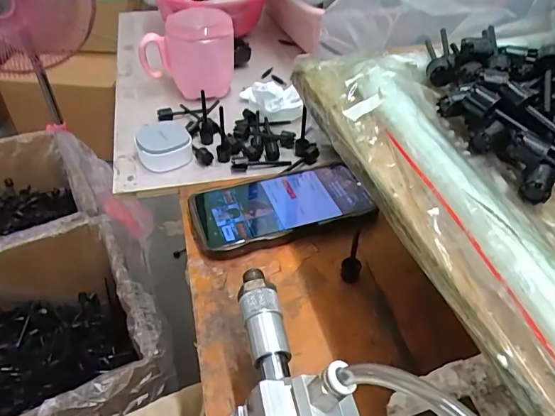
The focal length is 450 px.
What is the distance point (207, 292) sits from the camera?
0.35 m

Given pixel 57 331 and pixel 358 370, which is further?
pixel 57 331

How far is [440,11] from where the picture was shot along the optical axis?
1.159 ft

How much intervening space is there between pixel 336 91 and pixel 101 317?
74.3cm

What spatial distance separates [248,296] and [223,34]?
0.35 metres

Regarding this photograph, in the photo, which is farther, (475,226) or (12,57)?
(12,57)

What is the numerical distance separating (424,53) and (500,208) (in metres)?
0.17

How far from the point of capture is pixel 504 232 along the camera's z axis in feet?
0.63

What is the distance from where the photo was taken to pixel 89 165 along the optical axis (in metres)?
1.02

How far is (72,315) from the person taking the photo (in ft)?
2.76

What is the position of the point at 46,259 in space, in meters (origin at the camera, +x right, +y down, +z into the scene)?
(-0.388, 0.086, 0.755)

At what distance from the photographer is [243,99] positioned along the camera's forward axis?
0.56 m

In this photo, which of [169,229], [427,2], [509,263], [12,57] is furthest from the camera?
[169,229]

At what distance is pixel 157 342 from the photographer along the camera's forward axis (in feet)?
1.97

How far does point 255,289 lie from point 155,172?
0.24 m

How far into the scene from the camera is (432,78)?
0.964ft

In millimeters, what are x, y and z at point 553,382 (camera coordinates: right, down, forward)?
(96, 61, 156)

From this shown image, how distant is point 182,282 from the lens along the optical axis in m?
1.06

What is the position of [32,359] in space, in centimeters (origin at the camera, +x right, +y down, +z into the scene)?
(-39.7, 24.6, 72.8)

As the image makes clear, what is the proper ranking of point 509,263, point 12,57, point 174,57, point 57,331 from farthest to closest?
point 12,57, point 57,331, point 174,57, point 509,263

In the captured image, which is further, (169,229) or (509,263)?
(169,229)

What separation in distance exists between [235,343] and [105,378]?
13.10 inches

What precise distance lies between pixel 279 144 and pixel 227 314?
0.22 metres
